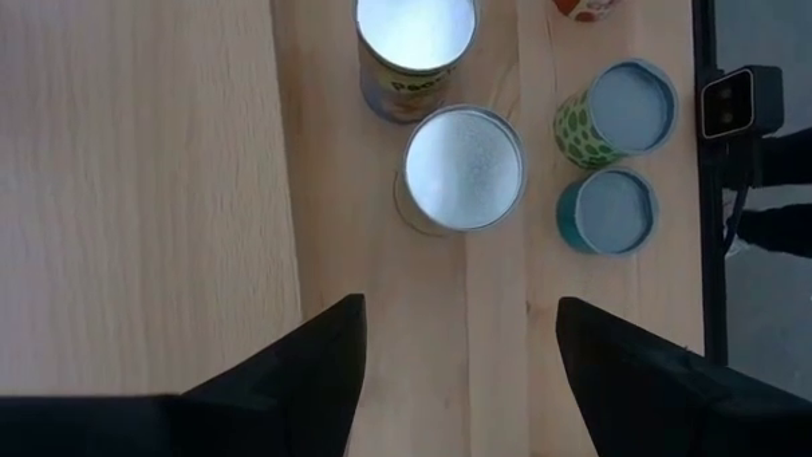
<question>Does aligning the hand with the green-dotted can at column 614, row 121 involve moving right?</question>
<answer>yes</answer>
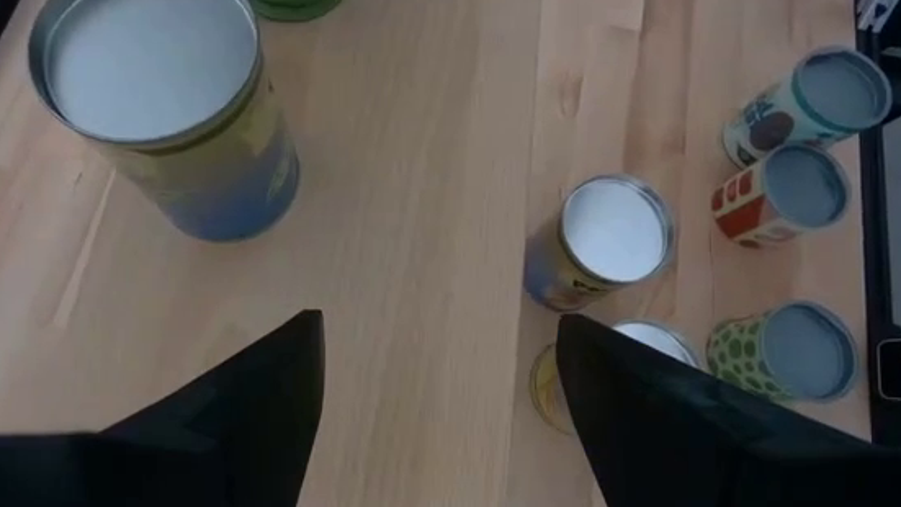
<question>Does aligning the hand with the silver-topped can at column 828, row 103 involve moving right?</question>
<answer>yes</answer>
